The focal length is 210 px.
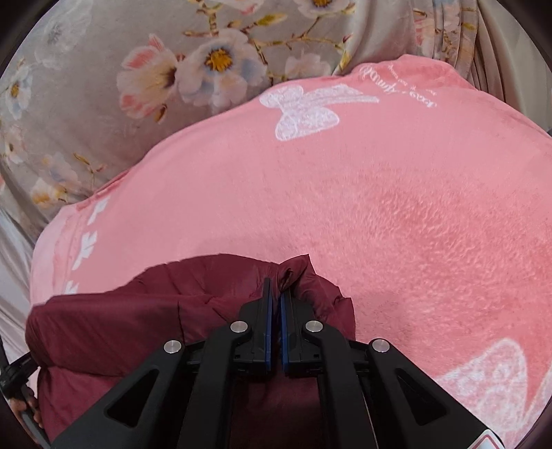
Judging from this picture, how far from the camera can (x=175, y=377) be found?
5.3 cm

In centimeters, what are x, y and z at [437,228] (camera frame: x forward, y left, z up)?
(13.7, -13.1, 0.3)

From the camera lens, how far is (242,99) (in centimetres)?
48.9

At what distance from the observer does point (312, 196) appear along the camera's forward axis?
21.1 cm

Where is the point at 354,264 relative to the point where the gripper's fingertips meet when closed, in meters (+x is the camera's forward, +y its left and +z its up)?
(0.021, -0.056, 0.012)

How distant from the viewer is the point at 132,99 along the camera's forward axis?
35.6cm

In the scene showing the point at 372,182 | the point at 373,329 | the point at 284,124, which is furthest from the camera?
the point at 284,124

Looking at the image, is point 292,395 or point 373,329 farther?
point 373,329

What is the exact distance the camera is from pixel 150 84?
1.143ft

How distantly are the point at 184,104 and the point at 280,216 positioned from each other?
45.7cm

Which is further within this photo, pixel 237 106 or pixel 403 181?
pixel 237 106

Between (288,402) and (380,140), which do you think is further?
(380,140)

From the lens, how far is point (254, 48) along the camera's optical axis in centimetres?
37.3

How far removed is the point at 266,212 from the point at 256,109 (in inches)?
14.06

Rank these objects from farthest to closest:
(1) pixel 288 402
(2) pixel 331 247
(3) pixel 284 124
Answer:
1. (3) pixel 284 124
2. (2) pixel 331 247
3. (1) pixel 288 402

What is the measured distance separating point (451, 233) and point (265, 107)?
0.458m

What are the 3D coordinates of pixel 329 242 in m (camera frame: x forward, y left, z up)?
(0.170, -0.043, -0.009)

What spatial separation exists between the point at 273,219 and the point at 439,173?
183 millimetres

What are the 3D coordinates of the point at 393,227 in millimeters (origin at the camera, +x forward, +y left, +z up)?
(155, -95, 3)

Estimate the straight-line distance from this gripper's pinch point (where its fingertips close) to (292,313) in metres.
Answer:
0.038

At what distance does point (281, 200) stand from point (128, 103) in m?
0.482

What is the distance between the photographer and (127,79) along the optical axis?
30.7 cm

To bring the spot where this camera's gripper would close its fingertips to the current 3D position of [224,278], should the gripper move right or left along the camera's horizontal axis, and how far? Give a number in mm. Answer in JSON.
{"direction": "left", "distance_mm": 39}

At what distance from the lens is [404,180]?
0.179 meters

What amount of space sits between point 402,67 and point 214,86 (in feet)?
1.666

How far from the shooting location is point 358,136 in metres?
0.252

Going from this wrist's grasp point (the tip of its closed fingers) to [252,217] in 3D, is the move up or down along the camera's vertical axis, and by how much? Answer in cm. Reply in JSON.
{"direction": "up", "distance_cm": 5.1}
